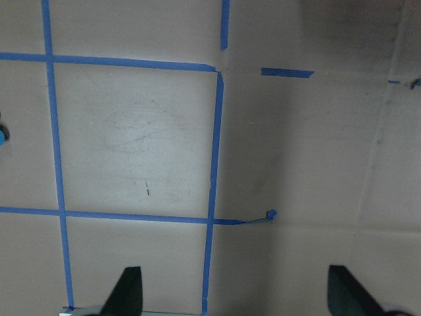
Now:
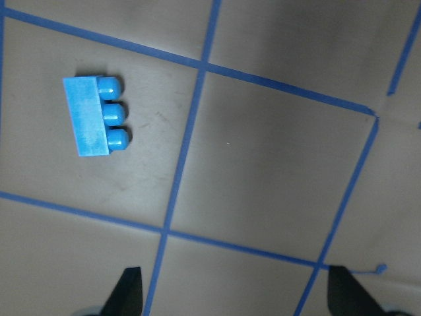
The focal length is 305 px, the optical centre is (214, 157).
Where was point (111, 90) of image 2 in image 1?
out of view
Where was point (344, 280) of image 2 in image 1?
on the gripper
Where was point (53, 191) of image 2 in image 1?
out of view
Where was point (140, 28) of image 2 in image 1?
out of view
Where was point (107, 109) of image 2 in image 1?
out of view
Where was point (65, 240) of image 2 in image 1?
out of view
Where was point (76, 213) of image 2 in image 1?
out of view
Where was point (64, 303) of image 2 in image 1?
out of view
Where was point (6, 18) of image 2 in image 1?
out of view
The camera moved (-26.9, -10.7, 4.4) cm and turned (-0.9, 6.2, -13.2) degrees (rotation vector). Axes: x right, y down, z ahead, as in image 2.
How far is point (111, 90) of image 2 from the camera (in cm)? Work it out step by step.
In image 1: out of view, so can't triangulate
Estimated depth ≈ 33.2 cm
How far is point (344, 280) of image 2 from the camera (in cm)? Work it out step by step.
In image 1: it moves with the camera, so can't triangulate
Estimated depth ≈ 12.8 cm
